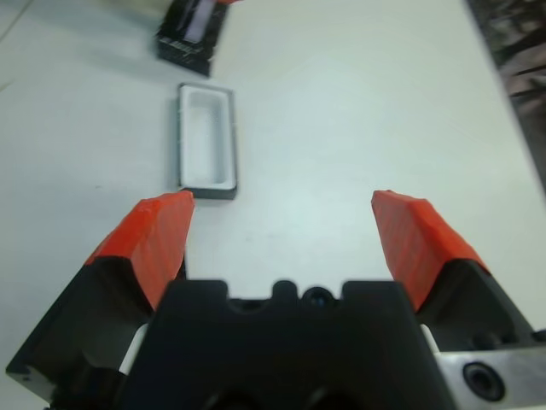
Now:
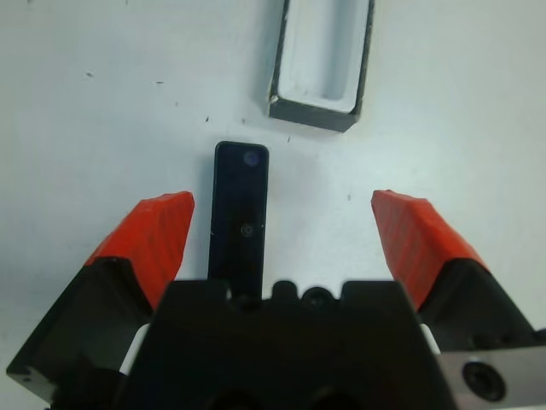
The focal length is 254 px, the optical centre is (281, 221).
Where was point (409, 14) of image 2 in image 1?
[260, 125]
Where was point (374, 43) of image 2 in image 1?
[242, 145]
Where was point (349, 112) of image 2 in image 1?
[230, 188]
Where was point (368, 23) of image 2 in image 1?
[232, 138]
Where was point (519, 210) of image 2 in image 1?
[359, 226]
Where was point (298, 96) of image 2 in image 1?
[197, 184]
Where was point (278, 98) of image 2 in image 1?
[183, 187]
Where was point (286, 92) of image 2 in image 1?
[187, 183]
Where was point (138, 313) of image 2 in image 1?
on the gripper
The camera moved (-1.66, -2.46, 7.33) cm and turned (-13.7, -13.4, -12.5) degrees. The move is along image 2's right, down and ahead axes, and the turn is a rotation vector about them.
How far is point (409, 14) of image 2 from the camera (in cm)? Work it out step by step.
In image 1: (260, 125)
Lens distortion: small
With the camera's turn undone = (260, 125) rotated by (13.7, 13.4, 12.5) degrees = (353, 49)
Shift in x = 353 - 409 = -56 px
Pixels from centre = 353 - 281 = 72 px
Depth = (focal length * move right - pixels from centre * move ahead) / shift = (254 * (-1.66) - 72 * 7.33) / (-56) = (-421.64 - 527.76) / (-56) = -949.4 / (-56) = 17.0 cm
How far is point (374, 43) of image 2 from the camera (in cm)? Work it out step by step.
In image 1: (242, 145)
Lens distortion: small
With the camera's turn undone = (242, 145) rotated by (13.7, 13.4, 12.5) degrees = (327, 72)
Shift in x = 327 - 374 = -47 px
Pixels from centre = 327 - 281 = 46 px
Depth = (focal length * move right - pixels from centre * move ahead) / shift = (254 * (-1.66) - 46 * 7.33) / (-47) = (-421.64 - 337.18) / (-47) = -758.82 / (-47) = 16.1 cm
